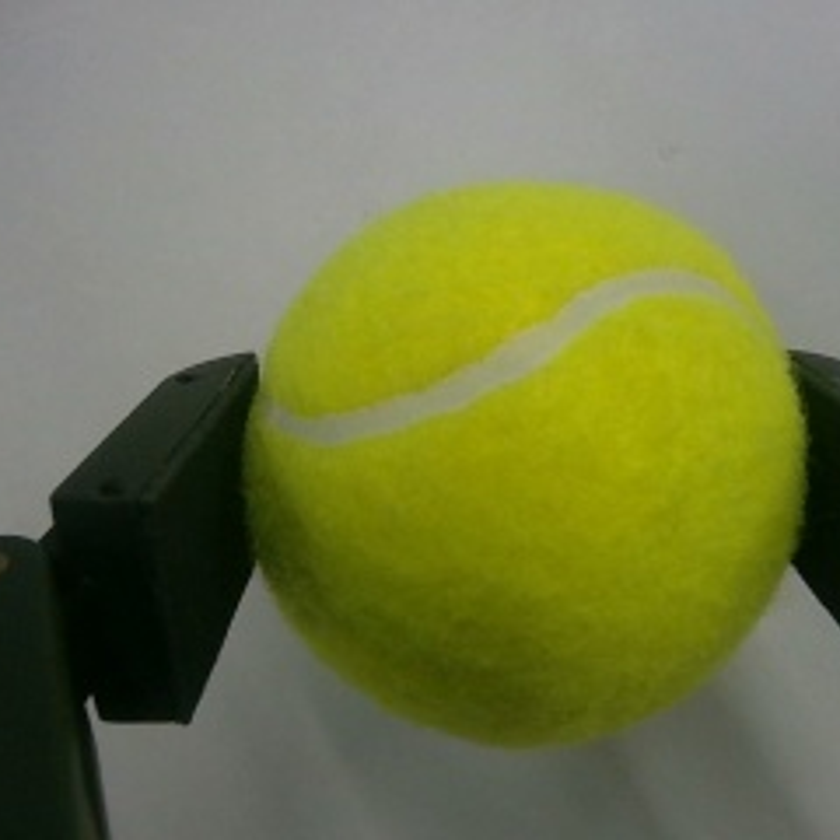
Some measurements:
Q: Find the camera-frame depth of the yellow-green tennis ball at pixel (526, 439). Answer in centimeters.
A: Approx. 7.0 cm
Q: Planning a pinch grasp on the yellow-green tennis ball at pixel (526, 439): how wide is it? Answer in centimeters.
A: Approx. 6.3 cm
